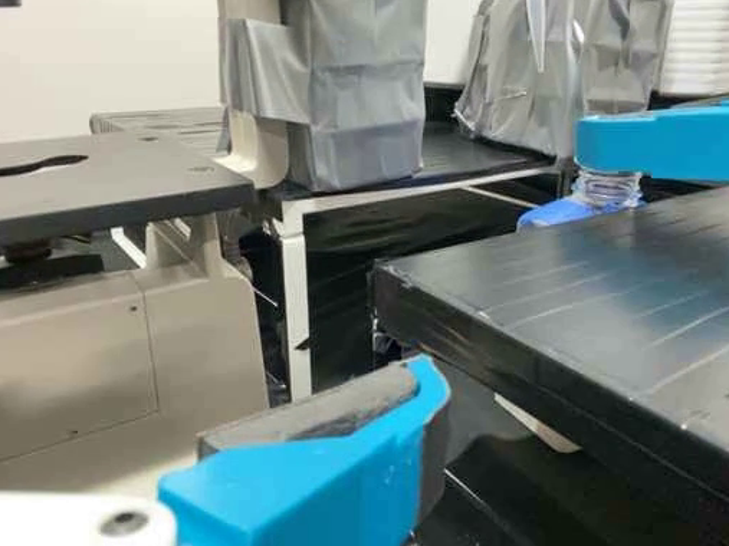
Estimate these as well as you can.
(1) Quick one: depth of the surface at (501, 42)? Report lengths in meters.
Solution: About 0.506 m.
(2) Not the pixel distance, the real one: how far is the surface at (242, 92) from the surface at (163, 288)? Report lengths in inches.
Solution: About 4.8 in.
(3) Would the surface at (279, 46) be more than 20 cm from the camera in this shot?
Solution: Yes.
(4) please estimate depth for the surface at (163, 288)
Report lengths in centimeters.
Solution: About 33.4 cm.
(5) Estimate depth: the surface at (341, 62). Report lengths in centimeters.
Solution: About 36.3 cm.
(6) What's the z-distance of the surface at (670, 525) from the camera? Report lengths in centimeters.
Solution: About 33.7 cm.
